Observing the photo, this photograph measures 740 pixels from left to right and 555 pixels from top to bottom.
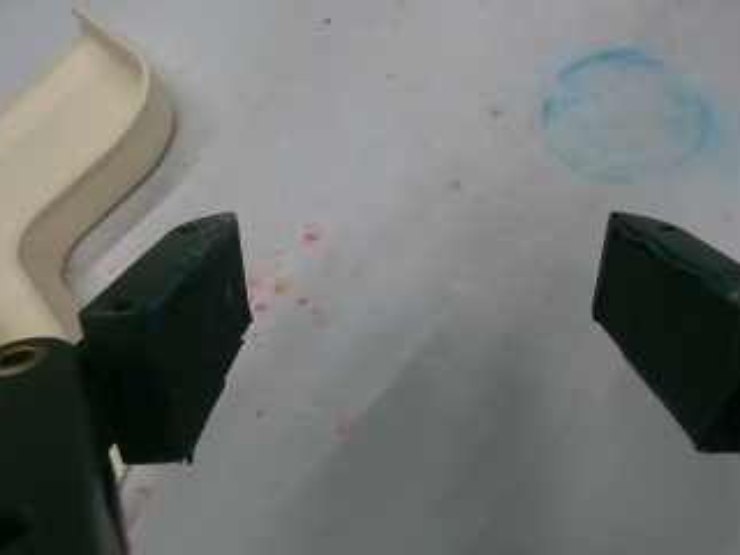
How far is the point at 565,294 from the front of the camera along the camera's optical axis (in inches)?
4.91

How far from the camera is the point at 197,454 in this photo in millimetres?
134

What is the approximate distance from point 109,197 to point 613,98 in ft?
0.544

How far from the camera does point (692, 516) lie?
9.8 cm

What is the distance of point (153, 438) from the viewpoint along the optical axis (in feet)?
0.257

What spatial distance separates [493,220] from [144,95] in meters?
0.124

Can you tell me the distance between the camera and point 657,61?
5.75 inches

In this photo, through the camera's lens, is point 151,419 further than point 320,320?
No

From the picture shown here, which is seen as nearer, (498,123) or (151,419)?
(151,419)

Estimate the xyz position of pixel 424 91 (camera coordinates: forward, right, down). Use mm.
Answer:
(166, 18, -62)

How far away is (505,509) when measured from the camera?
108mm

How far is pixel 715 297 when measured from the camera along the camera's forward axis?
2.75 inches

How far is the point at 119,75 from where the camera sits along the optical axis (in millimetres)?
211

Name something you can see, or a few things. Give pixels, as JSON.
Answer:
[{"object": "dustpan", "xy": [19, 209]}]

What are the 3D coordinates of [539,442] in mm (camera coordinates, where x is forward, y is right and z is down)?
(112, 39, 38)

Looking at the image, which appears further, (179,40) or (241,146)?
(179,40)

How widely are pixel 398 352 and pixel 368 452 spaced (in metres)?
0.026

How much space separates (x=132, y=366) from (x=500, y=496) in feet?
0.266
